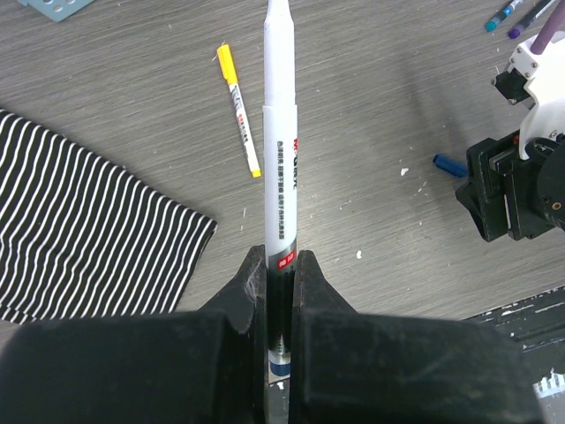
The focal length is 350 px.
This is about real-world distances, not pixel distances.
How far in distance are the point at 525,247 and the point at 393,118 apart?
222 mm

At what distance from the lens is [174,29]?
360mm

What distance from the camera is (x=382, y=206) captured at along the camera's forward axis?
391 millimetres

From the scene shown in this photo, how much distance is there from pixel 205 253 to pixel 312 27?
0.891ft

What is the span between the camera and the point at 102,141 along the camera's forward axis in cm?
36.7

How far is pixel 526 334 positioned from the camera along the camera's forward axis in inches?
16.36

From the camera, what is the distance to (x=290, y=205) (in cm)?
10.6

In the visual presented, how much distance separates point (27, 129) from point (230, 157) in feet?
0.674

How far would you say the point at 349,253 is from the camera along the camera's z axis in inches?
15.52

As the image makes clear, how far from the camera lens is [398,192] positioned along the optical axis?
0.391 metres

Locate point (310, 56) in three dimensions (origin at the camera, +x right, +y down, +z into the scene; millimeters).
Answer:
(30, -169, 371)

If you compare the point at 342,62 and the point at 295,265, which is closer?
the point at 295,265

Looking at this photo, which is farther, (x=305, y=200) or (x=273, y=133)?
(x=305, y=200)

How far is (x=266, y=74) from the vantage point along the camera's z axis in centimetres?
9.3

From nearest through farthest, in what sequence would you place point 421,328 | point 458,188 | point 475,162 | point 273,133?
1. point 421,328
2. point 273,133
3. point 475,162
4. point 458,188

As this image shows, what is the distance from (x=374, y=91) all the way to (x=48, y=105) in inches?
13.75

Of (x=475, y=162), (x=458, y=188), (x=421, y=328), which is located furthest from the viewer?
(x=458, y=188)

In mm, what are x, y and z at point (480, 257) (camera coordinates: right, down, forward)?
(233, 52, 404)

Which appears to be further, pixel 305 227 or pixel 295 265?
pixel 305 227

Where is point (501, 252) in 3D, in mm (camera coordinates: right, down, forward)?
(259, 45, 405)

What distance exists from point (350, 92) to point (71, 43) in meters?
0.297

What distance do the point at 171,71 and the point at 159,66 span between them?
14 millimetres

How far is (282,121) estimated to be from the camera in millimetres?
96
